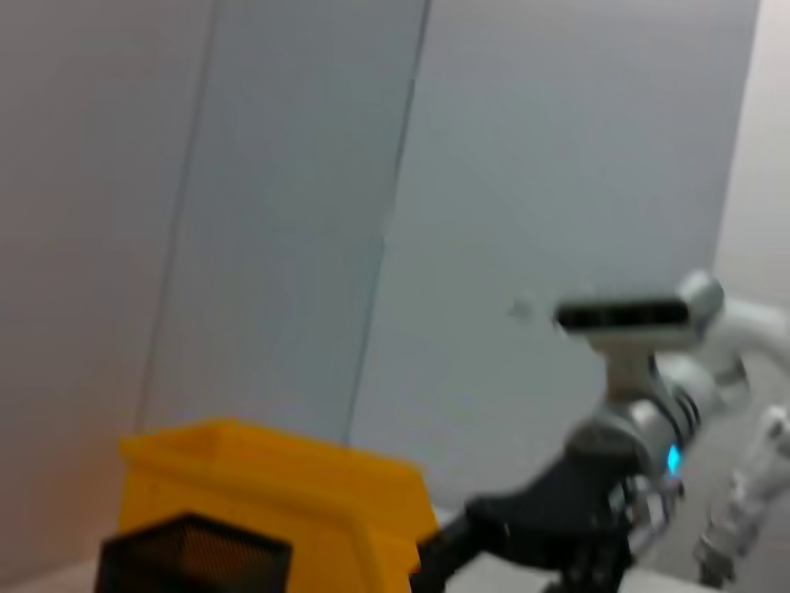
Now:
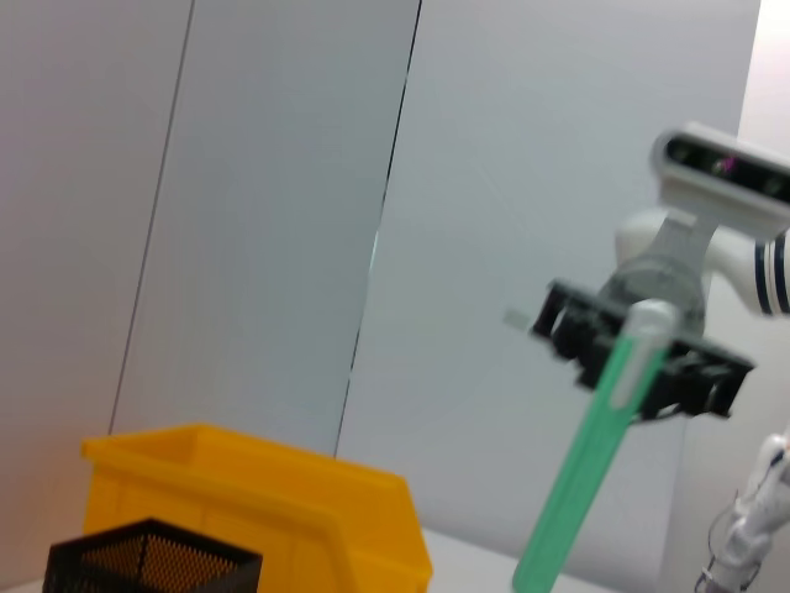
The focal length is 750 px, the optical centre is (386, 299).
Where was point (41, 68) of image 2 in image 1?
[65, 90]
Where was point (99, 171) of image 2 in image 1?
[121, 183]
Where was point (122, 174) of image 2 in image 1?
[142, 185]
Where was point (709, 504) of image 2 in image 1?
[708, 474]
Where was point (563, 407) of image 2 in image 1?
[564, 390]
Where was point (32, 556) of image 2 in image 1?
[71, 547]
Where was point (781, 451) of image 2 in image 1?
[779, 423]
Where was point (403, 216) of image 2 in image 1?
[406, 208]
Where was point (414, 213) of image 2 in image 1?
[416, 204]
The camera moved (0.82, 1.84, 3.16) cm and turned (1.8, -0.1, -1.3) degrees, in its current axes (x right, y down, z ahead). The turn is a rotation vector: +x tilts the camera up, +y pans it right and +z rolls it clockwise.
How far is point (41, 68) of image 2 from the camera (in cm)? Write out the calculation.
Match in image 1: (65, 90)
Lens distortion: small
With the camera's turn undone = (65, 90) rotated by (-1.8, 0.1, 1.3) degrees = (74, 108)
Parallax in y = 108 - 68 = 40 px
Pixels from centre = 108 - 299 = -191 px
Depth = (focal length × move down - pixels from centre × move ahead) / parallax = (750 × 1.84 - (-191) × 3.16) / 40 = (1380 - (-603.56)) / 40 = 1983.56 / 40 = 49.6 cm
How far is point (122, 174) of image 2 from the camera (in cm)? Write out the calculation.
Match in image 1: (142, 185)
Lens distortion: small
With the camera's turn undone = (142, 185) rotated by (-1.8, 0.1, 1.3) degrees = (147, 204)
Parallax in y = 204 - 174 = 30 px
Pixels from centre = 204 - 299 = -95 px
Depth = (focal length × move down - pixels from centre × move ahead) / parallax = (750 × 1.84 - (-95) × 3.16) / 30 = (1380 - (-300.2)) / 30 = 1680.2 / 30 = 56.0 cm
